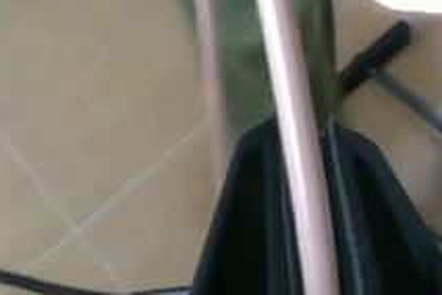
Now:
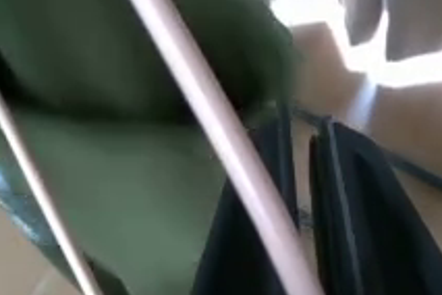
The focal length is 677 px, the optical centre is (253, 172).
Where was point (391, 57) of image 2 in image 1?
out of view
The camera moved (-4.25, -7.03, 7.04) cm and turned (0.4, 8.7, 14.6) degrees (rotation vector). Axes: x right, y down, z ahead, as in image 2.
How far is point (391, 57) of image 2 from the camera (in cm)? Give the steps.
In image 1: out of view, so can't triangulate
Estimated depth ≈ 111.0 cm
